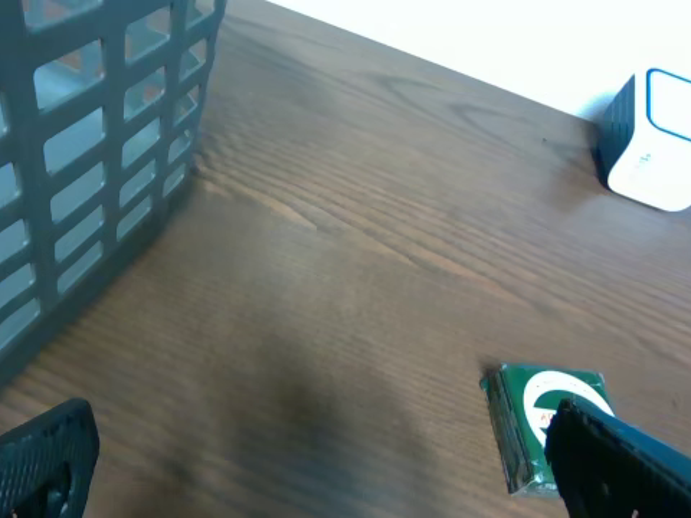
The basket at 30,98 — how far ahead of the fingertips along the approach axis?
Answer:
0.054 metres.
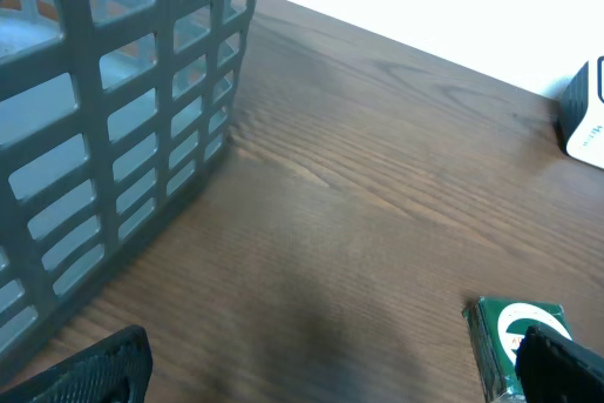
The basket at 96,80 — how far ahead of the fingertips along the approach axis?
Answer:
0.054 metres.
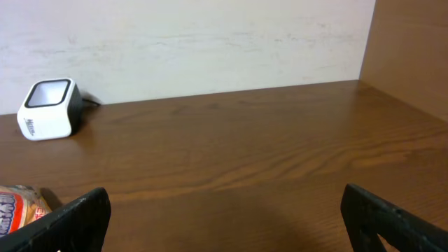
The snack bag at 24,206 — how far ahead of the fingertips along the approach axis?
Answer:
0.114 metres.
